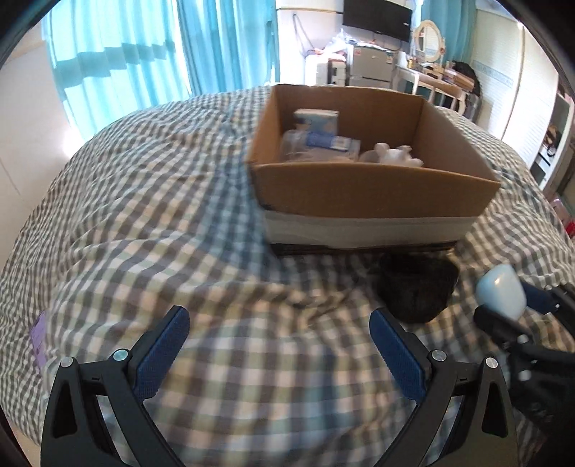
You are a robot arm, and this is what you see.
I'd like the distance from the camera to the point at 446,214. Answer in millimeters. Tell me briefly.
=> 148 mm, roughly.
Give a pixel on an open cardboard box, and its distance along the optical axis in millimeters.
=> 374,190, 135 mm
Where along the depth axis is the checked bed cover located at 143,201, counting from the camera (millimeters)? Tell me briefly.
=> About 181 mm.
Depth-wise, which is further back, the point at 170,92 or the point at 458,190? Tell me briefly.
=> The point at 170,92 is further.
